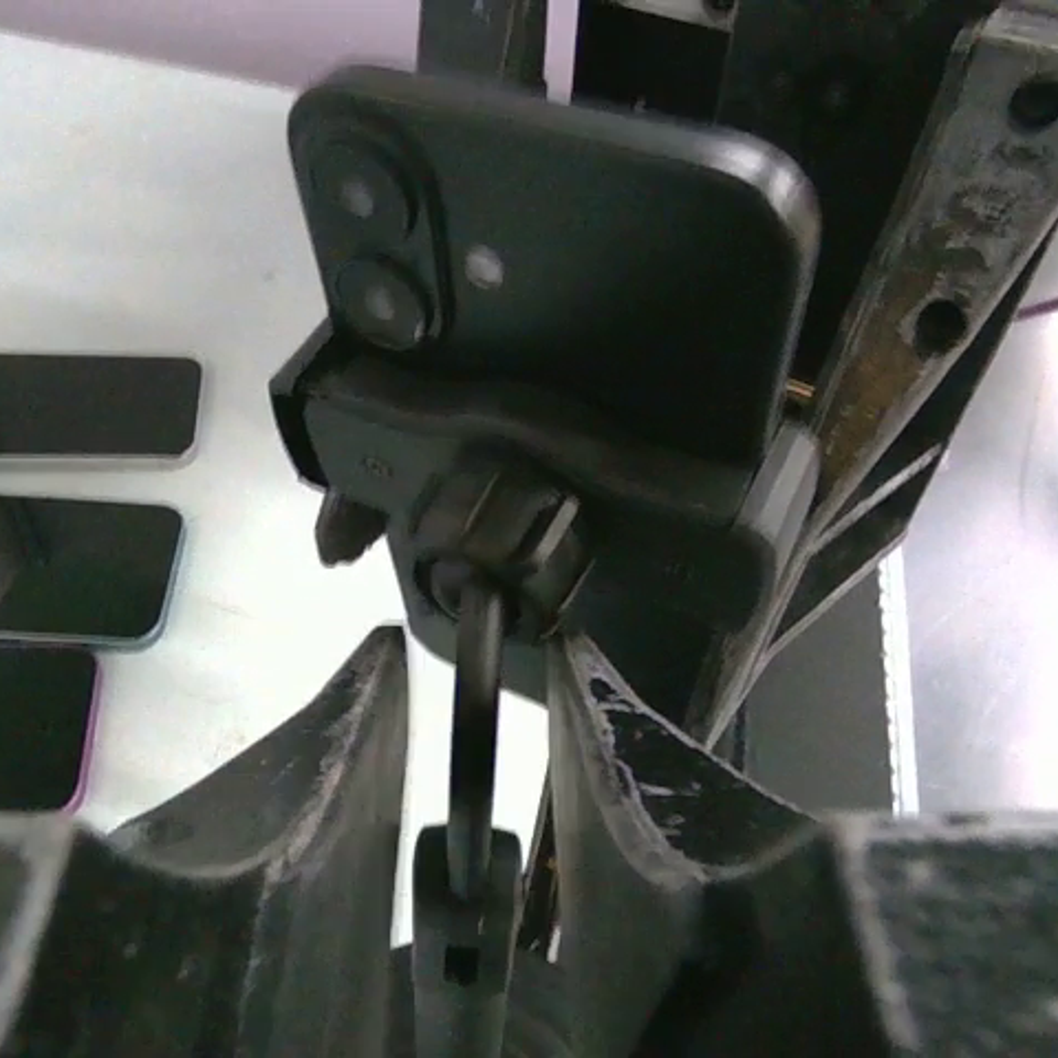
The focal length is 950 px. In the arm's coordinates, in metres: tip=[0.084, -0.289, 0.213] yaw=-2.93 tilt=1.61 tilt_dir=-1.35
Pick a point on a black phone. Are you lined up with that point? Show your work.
Black phone: at (567, 247)
Where the gripper would land if lowered straight down: (478, 643)
Offset right in the image ~ 0.006 m
Offset up in the image ~ 0.019 m
Image right, in the arm's axes = (cos(yaw), sin(yaw)) = (cos(-2.93), sin(-2.93)) = (-0.978, -0.210)
Image up, in the arm's axes = (-sin(yaw), cos(yaw)) = (0.210, -0.978)
Move = offset right * image right + offset up * image up = 0.006 * (-0.978, -0.210) + 0.019 * (0.210, -0.978) = (-0.002, -0.020) m
Target = tip + move = (0.084, -0.289) + (-0.002, -0.020) = (0.082, -0.309) m
Distance to move = sqrt((-0.002)**2 + (-0.020)**2) = 0.02010 m
Lined up (within 0.02 m)? 0.02010 >= 0.02, so no
